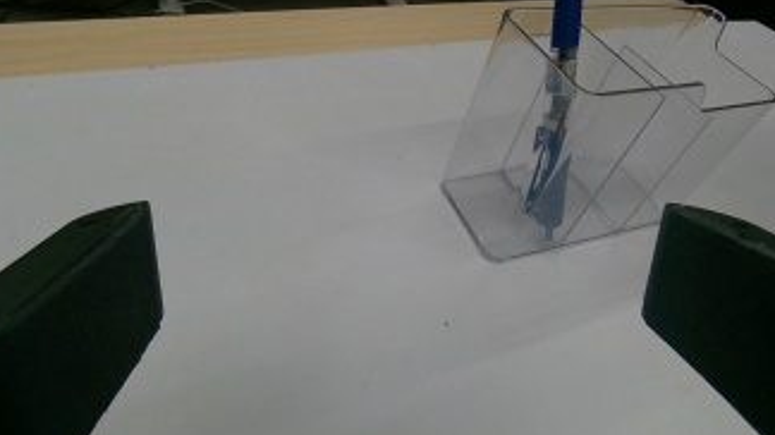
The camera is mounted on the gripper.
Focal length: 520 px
To retreat from the organizer at (666,103), should a gripper at the image's centre head right or left in the picture?
=> Left.
To centre the blue pen at (546,192) by trimming the frame, which side should I trim, right or left?
=> Left.
